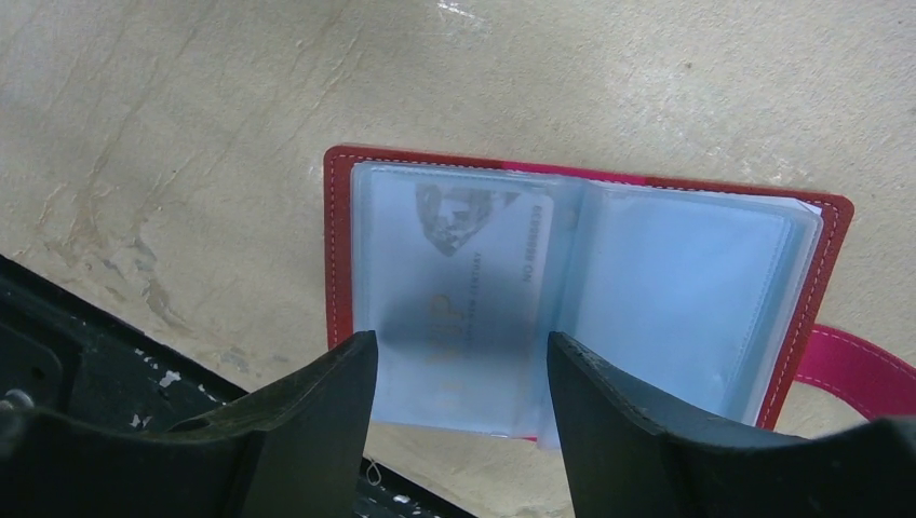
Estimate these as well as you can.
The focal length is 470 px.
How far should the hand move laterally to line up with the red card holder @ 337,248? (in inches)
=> Left 1.7 inches
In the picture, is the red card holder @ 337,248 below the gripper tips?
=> No
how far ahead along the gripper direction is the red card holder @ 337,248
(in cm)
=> 3.1 centimetres
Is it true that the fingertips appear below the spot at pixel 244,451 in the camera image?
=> No
